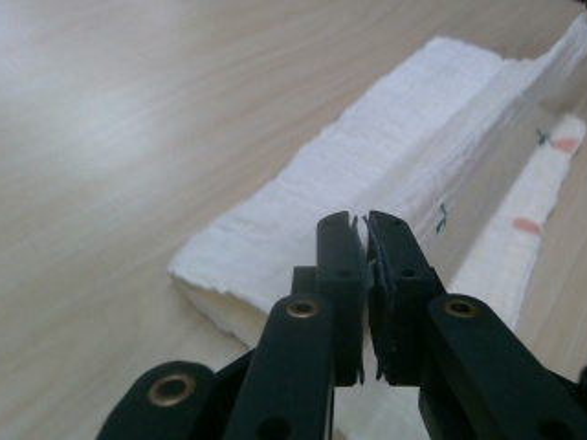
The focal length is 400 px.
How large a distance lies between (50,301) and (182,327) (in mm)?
59

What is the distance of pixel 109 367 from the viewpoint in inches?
6.39

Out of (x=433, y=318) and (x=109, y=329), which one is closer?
(x=433, y=318)

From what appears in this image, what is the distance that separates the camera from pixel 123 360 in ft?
0.539

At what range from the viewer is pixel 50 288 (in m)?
0.183

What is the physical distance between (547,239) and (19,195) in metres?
0.284

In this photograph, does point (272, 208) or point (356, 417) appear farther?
point (272, 208)

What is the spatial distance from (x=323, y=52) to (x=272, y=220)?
0.626 ft

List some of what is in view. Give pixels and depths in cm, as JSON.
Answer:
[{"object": "cloth", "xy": [409, 118], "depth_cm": 26.6}]

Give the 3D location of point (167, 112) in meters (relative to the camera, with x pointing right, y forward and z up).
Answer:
(-0.082, 0.267, 0.070)

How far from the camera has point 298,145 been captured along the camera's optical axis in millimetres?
251

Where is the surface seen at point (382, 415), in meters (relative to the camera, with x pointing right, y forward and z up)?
(0.034, 0.149, -0.074)

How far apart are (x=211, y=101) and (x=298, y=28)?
0.132 metres

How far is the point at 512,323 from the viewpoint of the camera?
0.584 feet

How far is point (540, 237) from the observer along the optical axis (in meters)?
0.211

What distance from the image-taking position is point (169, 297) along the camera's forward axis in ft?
0.598

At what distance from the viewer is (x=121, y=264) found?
7.55 inches

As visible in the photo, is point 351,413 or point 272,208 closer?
point 351,413
